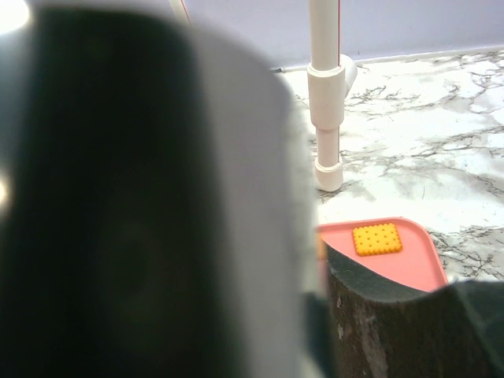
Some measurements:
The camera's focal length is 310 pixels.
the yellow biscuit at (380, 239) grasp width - 0.033 meters
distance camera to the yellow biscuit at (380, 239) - 0.335 meters
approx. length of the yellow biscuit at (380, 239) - 0.046 meters
